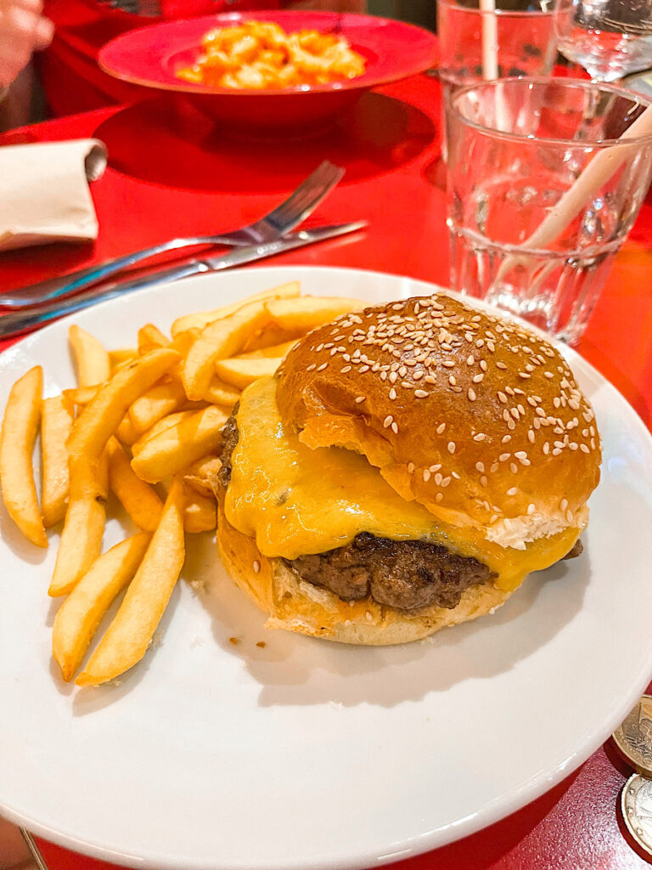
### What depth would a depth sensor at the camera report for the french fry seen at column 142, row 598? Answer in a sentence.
The distance from the camera to the french fry seen at column 142, row 598 comes out to 11.7 in.

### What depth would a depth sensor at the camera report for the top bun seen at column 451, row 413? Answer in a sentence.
The distance from the camera to the top bun seen at column 451, row 413 comes out to 11.7 in.

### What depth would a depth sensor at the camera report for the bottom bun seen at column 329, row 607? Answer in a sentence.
The distance from the camera to the bottom bun seen at column 329, row 607 comes out to 11.9 in.

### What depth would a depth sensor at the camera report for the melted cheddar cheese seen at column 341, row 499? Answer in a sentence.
The distance from the camera to the melted cheddar cheese seen at column 341, row 499 comes out to 11.8 in.

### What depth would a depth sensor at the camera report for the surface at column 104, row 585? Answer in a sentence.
The distance from the camera to the surface at column 104, row 585 comes out to 12.0 in.

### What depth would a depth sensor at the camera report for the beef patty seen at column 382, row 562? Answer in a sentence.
The distance from the camera to the beef patty seen at column 382, row 562 comes out to 11.6 in.

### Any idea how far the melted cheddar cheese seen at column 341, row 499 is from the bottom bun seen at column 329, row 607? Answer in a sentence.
The real-world distance between the melted cheddar cheese seen at column 341, row 499 and the bottom bun seen at column 329, row 607 is approximately 1.4 in.

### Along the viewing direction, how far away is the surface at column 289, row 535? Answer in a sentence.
The camera sees the surface at column 289, row 535 at a depth of 11.6 in.

